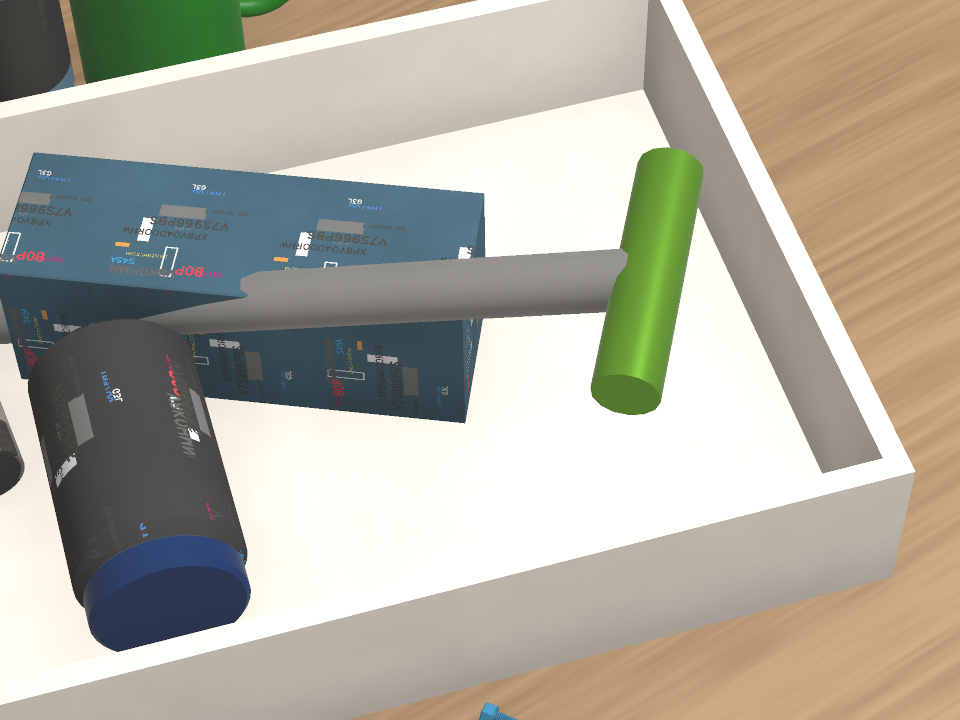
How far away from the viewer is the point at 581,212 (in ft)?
3.697

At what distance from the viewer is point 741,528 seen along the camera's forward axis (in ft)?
3.093

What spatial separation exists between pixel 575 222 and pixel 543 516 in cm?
16.3

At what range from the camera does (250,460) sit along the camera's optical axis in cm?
104.3

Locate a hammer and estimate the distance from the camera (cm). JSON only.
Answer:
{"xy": [507, 289], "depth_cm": 95.9}

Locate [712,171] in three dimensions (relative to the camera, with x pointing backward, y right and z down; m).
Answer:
(-1.091, 0.104, -0.084)

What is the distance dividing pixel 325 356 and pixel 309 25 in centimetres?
24.4

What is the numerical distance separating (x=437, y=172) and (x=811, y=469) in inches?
9.22

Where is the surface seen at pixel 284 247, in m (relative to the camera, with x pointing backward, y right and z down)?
(-1.019, -0.081, -0.047)

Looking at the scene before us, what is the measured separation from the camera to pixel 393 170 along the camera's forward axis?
1144mm

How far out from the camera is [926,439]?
1.049 meters

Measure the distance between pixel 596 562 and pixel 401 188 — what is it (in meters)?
0.200

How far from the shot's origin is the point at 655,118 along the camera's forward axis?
1163 mm

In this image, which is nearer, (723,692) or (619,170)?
(723,692)

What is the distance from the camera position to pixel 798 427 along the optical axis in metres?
1.050

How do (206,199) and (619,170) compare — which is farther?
(619,170)

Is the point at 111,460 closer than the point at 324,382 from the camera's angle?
Yes

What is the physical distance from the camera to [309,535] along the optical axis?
40.12 inches
